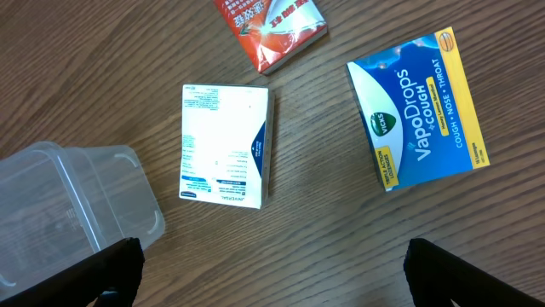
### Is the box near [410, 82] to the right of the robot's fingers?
yes

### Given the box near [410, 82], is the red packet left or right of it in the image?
left

